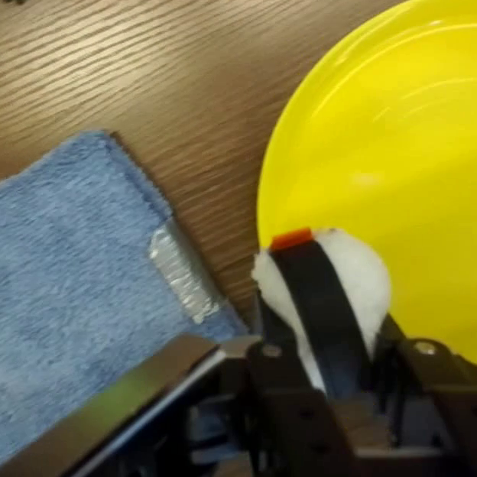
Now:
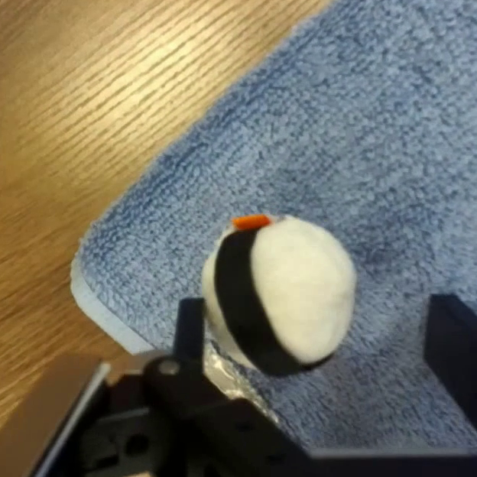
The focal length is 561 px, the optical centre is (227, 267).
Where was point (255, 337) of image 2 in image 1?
moved
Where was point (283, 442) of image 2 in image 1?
on the gripper
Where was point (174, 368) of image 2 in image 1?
on the gripper
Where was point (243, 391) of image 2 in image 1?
out of view
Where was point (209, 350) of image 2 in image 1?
out of view
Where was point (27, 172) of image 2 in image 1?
out of view
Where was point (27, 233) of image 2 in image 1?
out of view
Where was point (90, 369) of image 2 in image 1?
on the gripper
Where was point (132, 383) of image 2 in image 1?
on the gripper
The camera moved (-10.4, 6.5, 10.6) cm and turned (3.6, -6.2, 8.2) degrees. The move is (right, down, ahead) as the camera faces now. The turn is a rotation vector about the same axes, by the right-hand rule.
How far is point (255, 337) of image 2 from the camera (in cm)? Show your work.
Match in image 1: it moved, so can't triangulate
Estimated depth ≈ 14.6 cm
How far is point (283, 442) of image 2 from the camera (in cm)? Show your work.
Match in image 1: it moves with the camera, so can't triangulate
Estimated depth ≈ 9.0 cm
